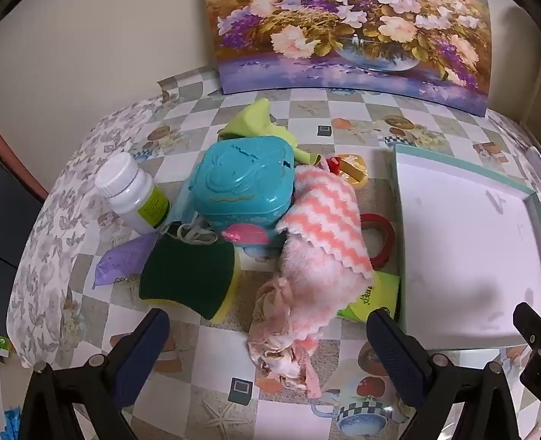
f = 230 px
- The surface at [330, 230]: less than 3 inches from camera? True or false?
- False
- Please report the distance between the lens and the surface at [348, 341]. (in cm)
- 17.8 centimetres or so.
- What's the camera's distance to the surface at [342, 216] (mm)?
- Maybe 186 millimetres.
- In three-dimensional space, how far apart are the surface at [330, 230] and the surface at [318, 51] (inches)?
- roughly 14.7 inches
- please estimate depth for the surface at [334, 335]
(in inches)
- About 7.2 inches from the camera.
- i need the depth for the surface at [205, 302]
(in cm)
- 18.6 centimetres, roughly.
